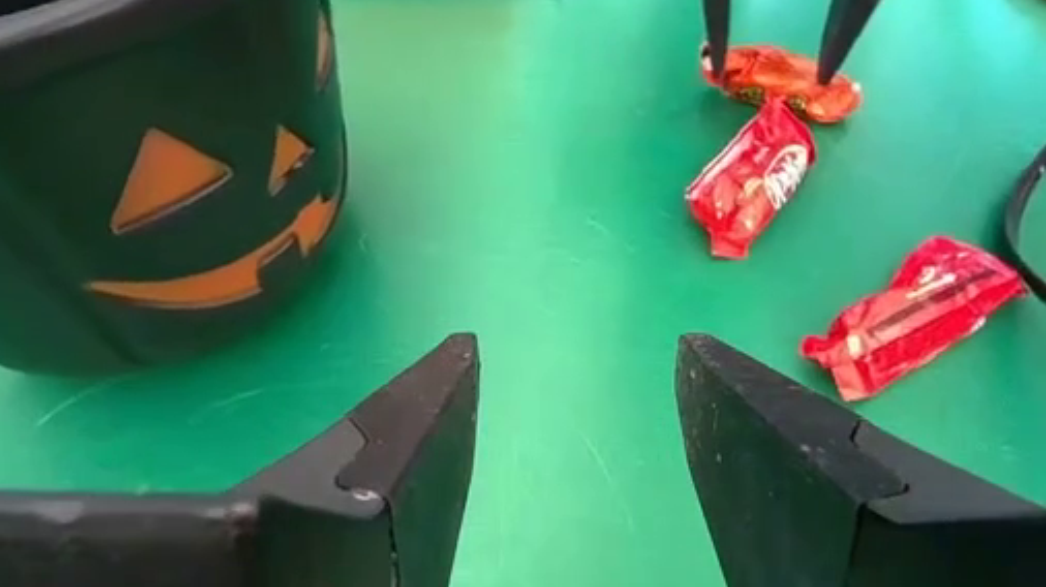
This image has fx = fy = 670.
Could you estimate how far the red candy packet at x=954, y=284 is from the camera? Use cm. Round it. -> 22 cm from the camera.
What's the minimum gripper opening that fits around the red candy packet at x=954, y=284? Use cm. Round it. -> I'd put it at 3 cm.
